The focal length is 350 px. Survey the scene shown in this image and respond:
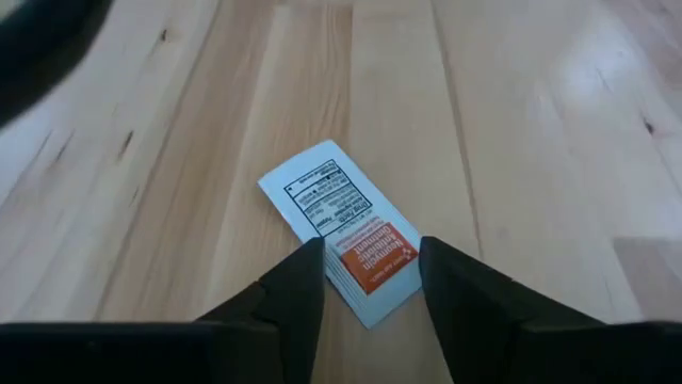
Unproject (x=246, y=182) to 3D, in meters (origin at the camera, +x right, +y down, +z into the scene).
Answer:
(-0.035, -0.005, 0.125)

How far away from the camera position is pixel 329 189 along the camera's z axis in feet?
0.394

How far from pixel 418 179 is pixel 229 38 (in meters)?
0.119

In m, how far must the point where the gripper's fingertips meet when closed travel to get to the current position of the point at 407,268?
0.011

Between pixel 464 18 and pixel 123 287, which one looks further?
pixel 464 18

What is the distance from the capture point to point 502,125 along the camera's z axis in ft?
0.438

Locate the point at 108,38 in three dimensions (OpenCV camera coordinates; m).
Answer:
(-0.120, -0.080, 0.174)

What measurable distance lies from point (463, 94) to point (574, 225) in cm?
6.6

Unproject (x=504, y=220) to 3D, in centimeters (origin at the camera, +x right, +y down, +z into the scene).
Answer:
(5.3, 0.8, 11.3)

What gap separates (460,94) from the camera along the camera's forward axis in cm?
14.3

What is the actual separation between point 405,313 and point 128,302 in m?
0.083

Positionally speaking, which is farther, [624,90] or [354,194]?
[624,90]

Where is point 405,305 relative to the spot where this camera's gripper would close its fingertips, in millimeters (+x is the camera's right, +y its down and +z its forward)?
(8, 13, -9)

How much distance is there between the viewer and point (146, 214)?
4.71 inches

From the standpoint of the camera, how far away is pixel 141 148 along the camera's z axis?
13.5 centimetres

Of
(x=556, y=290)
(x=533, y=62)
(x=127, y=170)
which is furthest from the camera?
(x=533, y=62)

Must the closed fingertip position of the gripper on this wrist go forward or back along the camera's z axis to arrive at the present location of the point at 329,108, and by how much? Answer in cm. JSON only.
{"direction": "forward", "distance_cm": 3.3}

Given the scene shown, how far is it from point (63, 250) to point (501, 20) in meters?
0.207

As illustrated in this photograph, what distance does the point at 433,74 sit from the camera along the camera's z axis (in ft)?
0.493

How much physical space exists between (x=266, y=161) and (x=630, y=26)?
0.592 feet

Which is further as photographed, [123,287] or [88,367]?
[123,287]

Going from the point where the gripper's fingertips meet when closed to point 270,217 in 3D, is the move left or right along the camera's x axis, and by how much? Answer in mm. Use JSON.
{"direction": "left", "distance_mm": 35}

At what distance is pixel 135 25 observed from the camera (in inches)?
7.04

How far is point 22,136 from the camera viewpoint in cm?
14.1

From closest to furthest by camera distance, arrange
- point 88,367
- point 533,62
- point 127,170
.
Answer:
point 88,367, point 127,170, point 533,62

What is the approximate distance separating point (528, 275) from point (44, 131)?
19.1 centimetres

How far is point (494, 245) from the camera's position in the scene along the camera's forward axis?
108 mm
